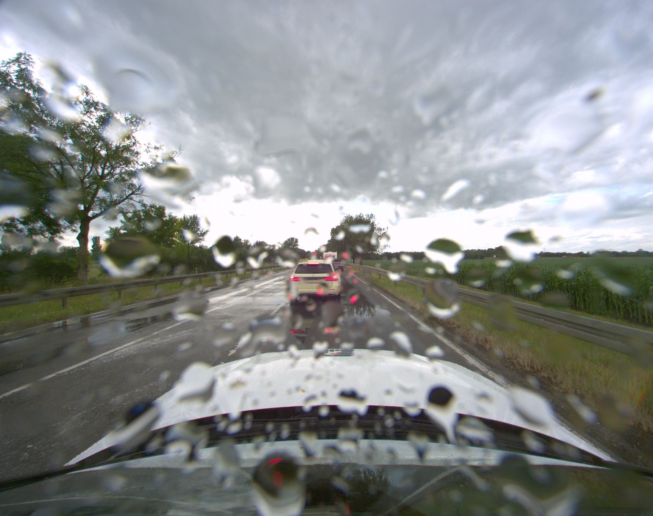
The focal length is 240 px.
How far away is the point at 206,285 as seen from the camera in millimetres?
14705

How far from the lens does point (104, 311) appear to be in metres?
7.90

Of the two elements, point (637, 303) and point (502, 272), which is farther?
point (502, 272)

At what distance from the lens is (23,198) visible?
53.6ft

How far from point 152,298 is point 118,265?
109 feet

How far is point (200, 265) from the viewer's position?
40511 millimetres

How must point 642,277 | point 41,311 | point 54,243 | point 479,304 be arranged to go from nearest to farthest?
point 479,304, point 41,311, point 642,277, point 54,243

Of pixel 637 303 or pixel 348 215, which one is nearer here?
pixel 637 303

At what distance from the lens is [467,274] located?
777 inches

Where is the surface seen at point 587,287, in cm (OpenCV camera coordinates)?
(1088, 130, 1038)

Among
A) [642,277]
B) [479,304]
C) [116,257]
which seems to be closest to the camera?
[479,304]

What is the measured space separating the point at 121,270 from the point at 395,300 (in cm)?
4075

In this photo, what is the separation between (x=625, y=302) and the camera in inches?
353

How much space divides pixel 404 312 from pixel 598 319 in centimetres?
740

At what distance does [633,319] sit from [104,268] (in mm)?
48711

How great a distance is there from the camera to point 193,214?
5065 centimetres

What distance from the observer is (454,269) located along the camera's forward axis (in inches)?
848

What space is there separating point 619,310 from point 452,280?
40.2ft

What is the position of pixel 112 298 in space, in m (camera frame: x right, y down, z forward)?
(-8.98, 1.70, 10.05)

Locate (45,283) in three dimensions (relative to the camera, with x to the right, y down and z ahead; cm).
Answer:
(-2387, 224, 2040)

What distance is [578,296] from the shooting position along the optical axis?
1054 centimetres

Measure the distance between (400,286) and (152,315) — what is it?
10.3 metres

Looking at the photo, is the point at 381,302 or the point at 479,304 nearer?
the point at 479,304
